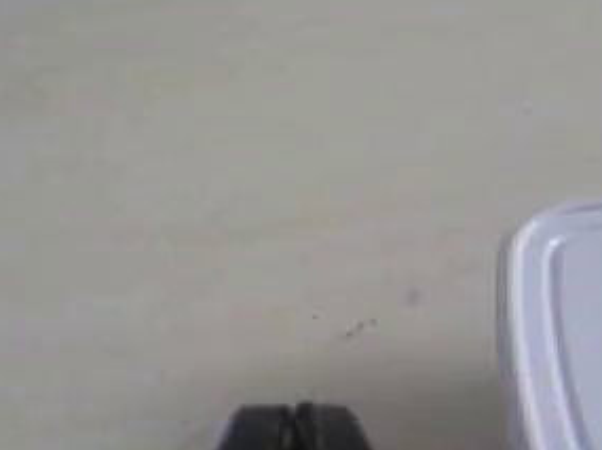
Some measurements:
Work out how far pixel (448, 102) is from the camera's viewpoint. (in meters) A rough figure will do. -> 0.49 meters
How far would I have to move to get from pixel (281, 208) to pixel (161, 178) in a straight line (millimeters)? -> 69 millimeters
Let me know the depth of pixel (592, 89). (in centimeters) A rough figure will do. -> 47 centimeters
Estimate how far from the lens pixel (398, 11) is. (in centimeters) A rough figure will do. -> 57 centimeters
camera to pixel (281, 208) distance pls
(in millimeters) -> 447 millimeters
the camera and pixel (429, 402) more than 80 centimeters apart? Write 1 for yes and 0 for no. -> 0
